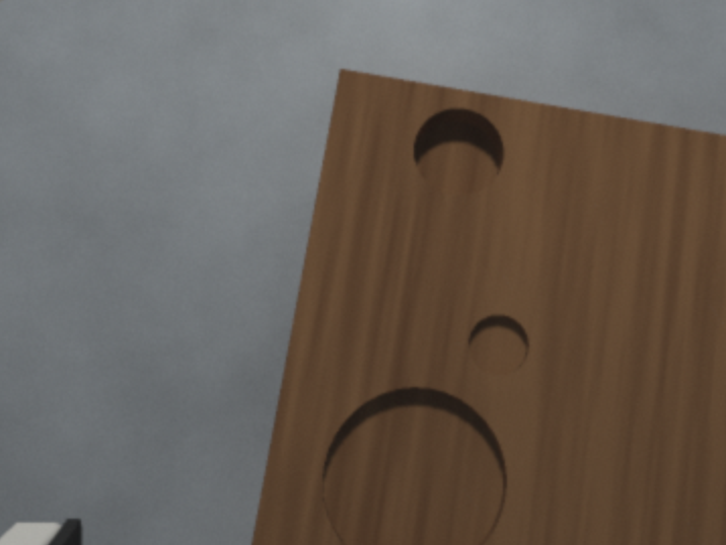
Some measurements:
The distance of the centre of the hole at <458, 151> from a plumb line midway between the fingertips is 3.9 inches.
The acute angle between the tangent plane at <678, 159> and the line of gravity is 90°.
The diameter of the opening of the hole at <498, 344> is 0.7 inches.
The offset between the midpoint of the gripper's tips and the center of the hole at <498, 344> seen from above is 1.9 inches.
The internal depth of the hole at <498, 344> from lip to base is 0.2 inches.
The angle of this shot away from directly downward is 9°.
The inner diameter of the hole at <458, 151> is 1.0 inches.
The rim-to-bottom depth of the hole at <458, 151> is 0.5 inches.
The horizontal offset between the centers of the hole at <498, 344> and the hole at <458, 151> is 2.2 inches.
